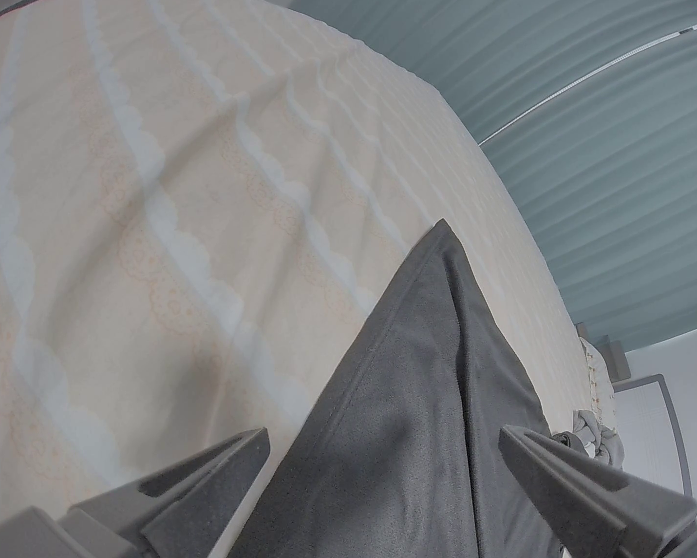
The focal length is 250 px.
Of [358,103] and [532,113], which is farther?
[532,113]

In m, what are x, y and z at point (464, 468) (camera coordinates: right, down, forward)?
(0.079, 0.133, 0.136)

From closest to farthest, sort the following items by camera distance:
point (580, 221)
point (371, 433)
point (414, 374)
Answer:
point (371, 433) → point (414, 374) → point (580, 221)

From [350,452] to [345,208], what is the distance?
157 mm

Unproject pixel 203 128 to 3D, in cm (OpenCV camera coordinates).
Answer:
(-8.9, -9.2, 13.5)

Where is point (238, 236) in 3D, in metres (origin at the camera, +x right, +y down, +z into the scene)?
(-0.056, -0.022, 0.126)

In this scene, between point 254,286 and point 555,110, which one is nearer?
point 254,286

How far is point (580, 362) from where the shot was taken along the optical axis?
0.772m

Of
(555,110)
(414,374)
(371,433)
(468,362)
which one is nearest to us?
(371,433)

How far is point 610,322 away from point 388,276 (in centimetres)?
195.6

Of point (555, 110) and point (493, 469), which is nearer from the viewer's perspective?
point (493, 469)

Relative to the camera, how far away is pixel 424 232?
24.8cm

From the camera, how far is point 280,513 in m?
0.074

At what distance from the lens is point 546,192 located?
1.069 meters

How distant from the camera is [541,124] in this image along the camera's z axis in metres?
0.938

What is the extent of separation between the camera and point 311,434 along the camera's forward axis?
0.326ft

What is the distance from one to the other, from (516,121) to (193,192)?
1.476m

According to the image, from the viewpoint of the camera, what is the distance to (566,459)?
0.142ft

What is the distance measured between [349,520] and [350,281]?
0.429 ft

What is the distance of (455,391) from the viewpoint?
0.536 feet

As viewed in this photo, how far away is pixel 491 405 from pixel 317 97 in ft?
1.124

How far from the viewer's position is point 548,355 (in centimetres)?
41.2

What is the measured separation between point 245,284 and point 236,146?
0.308ft
